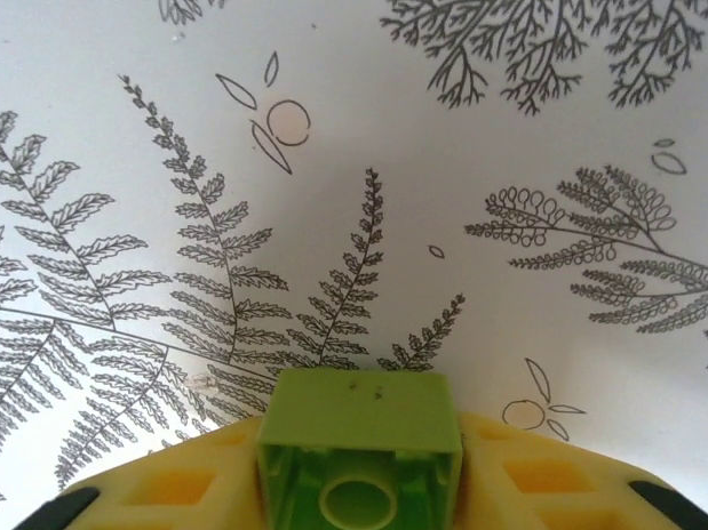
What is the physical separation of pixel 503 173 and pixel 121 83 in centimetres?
6.5

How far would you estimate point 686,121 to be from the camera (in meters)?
0.068

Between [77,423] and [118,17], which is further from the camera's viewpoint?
[77,423]

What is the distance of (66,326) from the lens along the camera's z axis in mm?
93

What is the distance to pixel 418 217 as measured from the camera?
0.255 feet

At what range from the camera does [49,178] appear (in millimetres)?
81

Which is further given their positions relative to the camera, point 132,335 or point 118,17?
point 132,335

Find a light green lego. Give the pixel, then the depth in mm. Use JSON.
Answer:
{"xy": [360, 454], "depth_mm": 78}

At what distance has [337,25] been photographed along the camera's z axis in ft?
0.221

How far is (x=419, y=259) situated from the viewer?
81 millimetres

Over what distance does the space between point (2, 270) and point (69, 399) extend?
3.2cm

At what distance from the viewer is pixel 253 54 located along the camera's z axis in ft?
0.230

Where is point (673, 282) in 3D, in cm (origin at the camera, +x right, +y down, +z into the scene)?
(5.7, 0.3, 7.8)

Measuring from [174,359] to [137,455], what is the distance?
0.102ft

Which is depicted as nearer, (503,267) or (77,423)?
(503,267)

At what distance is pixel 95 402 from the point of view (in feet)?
0.329

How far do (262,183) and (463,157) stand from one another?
0.034 m

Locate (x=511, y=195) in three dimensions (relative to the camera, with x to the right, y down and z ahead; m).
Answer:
(0.027, -0.012, 0.075)
